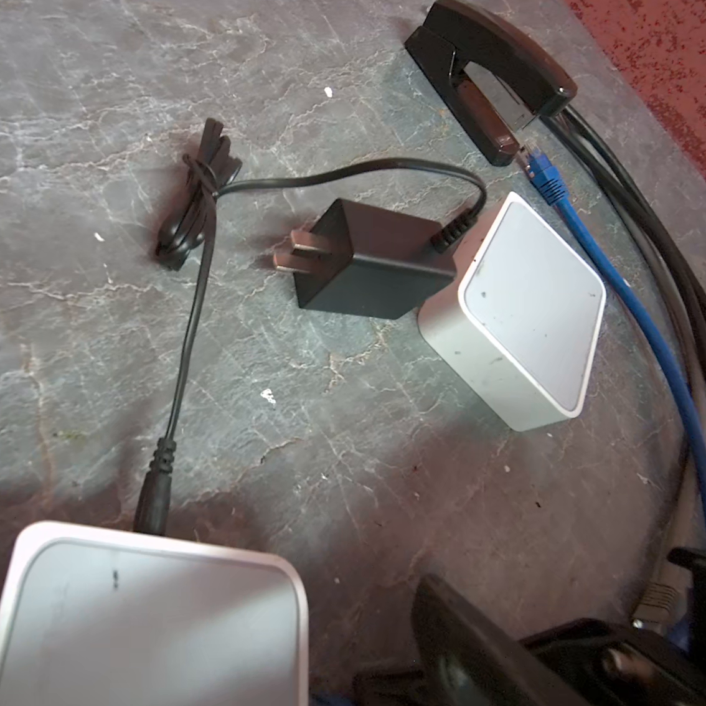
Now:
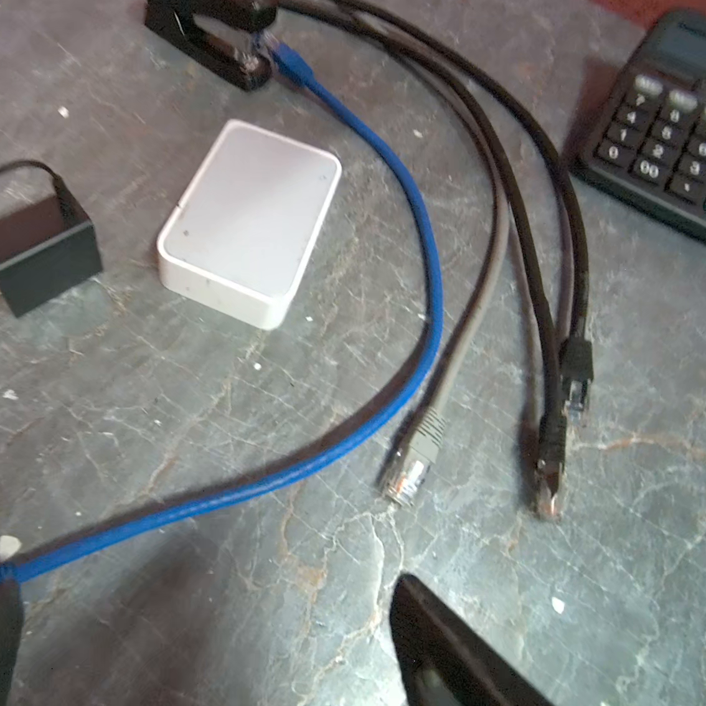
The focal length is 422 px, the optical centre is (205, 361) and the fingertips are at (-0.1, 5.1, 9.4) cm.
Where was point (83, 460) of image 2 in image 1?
[343, 512]
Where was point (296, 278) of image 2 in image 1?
[580, 396]
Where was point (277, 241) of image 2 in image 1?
[558, 345]
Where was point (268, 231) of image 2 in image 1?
[550, 330]
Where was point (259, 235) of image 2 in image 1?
[545, 330]
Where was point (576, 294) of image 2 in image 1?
out of view
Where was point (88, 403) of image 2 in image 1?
[348, 442]
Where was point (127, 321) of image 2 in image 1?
[387, 360]
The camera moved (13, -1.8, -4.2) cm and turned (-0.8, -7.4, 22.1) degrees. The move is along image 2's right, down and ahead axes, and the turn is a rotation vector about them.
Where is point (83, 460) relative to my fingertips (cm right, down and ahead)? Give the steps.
In image 1: (343, 512)
Lens distortion: small
Corrected for the turn = (343, 512) rotated by (0.8, 7.4, -22.1) degrees = (454, 437)
Parallax in x = 454 - 83 = 371 px
Pixels from centre = 454 - 205 = 249 px
Depth = (focal length * move right - pixels from centre * move ahead) / parallax = (422 * 13 - 249 * (-4.2)) / 371 = (5486 - (-1045.8)) / 371 = 6531.8 / 371 = 17.6 cm
Right of the camera ≈ -5.1 cm
Down from the camera ≈ 3.9 cm
Offset = (right, down, depth) - fingertips = (-5.1, 3.9, 17.6) - (-0.1, 5.1, 9.4) = (-5.0, -1.2, 8.2) cm
Would the fingertips close on that exact spot? no
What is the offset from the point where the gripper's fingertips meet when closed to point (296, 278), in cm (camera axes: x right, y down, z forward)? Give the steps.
In image 1: (580, 396)
Lens distortion: small
Corrected for the turn = (580, 396) rotated by (0.8, 7.4, -22.1) degrees = (672, 220)
Parallax in x = 672 - 296 = 376 px
Pixels from centre = 672 - 205 = 467 px
Depth = (focal length * move right - pixels from centre * move ahead) / parallax = (422 * 13 - 467 * (-4.2)) / 376 = (5486 - (-1961.4)) / 376 = 7447.4 / 376 = 19.8 cm
Right of the camera ≈ 4.3 cm
Down from the camera ≈ -3.6 cm
Offset = (right, down, depth) - fingertips = (4.3, -3.6, 19.8) - (-0.1, 5.1, 9.4) = (4.4, -8.7, 10.4) cm
Would the fingertips close on that exact spot? no
